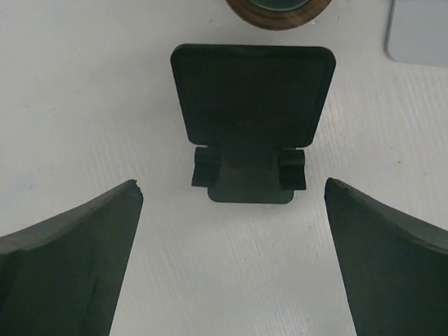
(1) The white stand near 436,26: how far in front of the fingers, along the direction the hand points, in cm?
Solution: The white stand near 436,26: 13.7 cm.
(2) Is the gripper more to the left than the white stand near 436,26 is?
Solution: Yes.
